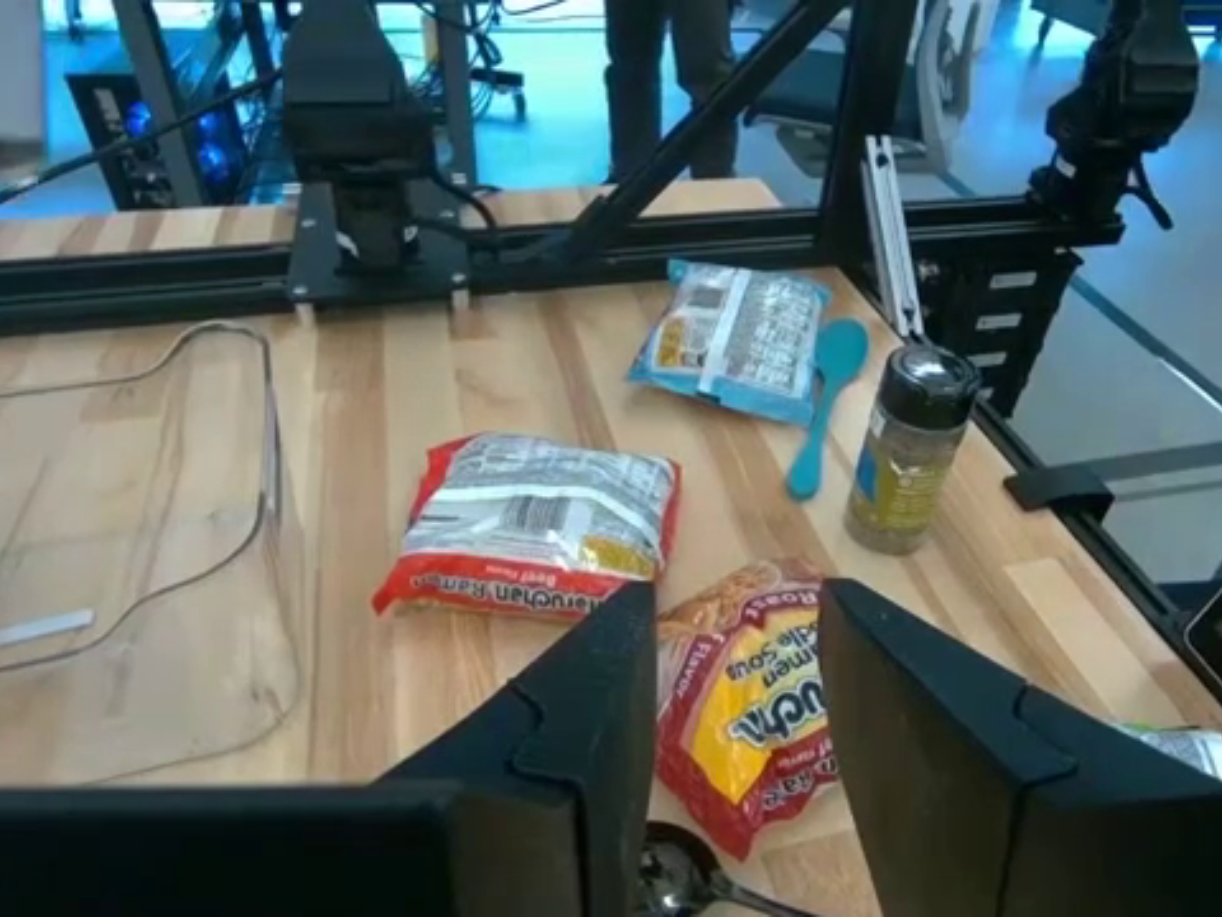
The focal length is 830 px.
**Question:** If I tell someone standing where the camera is to look right of the spice bottle at (933, 380) to find the crinkled yellow Maruchan ramen packet at (747, 750), is that correct advice?
(1) no
(2) yes
**Answer:** 1

**Question:** Which side edge of the image is the crinkled yellow Maruchan ramen packet at (747, 750) not nearer to than the spice bottle at (933, 380), left or right?
(1) right
(2) left
**Answer:** 1

